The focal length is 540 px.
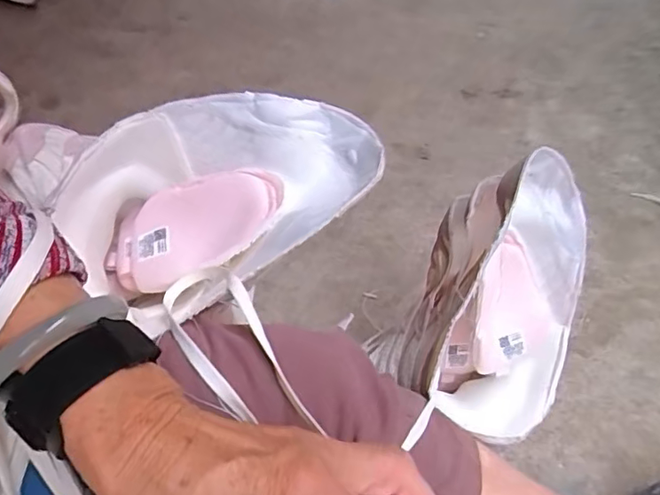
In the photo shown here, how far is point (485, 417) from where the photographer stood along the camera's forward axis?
47.5 cm

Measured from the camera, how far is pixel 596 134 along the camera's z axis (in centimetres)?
93.8

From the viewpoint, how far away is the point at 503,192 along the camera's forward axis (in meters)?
0.407

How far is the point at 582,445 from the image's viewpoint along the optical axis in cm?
62.4

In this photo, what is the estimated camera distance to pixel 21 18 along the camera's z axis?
1224 mm

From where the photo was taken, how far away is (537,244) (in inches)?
18.71

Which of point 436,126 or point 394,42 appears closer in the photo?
point 436,126

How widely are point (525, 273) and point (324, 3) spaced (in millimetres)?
907

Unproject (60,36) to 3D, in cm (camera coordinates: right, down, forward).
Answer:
(-58.6, -45.9, 116.7)

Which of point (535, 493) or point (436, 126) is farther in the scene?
point (436, 126)

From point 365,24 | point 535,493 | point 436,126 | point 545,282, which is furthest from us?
point 365,24

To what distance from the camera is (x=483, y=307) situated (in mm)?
452

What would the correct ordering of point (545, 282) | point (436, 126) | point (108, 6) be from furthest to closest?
point (108, 6)
point (436, 126)
point (545, 282)

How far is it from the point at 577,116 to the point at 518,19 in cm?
31.8

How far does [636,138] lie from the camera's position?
3.042ft

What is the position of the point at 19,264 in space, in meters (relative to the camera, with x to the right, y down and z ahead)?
(-0.123, 0.007, 0.212)

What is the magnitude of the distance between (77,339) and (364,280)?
570 mm

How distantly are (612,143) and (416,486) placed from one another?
858 millimetres

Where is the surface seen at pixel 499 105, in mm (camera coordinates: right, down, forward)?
(310, -260, 999)

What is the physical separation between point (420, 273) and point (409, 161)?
238 millimetres

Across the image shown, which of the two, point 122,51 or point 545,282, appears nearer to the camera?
point 545,282

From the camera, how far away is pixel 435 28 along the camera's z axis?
1099 mm

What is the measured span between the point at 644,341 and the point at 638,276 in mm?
107
